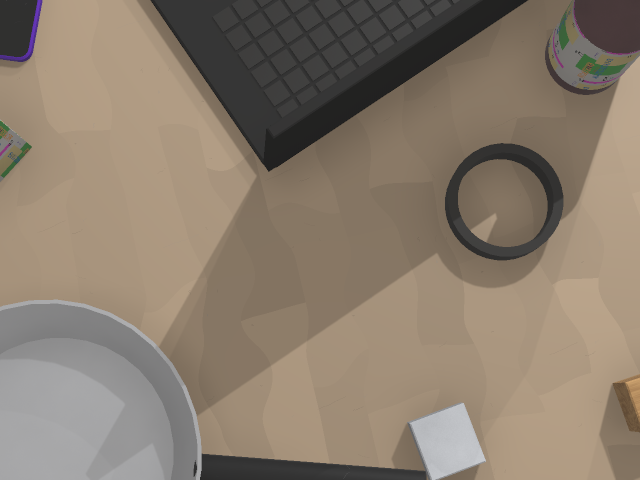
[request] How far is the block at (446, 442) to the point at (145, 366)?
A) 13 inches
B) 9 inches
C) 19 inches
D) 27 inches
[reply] B)
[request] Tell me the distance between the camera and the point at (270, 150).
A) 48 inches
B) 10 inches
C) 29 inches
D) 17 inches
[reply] C)
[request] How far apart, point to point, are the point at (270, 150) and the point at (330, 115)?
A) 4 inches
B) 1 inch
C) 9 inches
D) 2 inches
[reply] D)
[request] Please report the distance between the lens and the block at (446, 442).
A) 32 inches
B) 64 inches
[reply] A)
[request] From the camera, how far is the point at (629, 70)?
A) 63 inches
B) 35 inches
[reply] B)
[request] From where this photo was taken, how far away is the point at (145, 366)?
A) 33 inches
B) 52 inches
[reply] A)
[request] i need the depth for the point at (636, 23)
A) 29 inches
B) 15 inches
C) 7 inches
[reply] A)
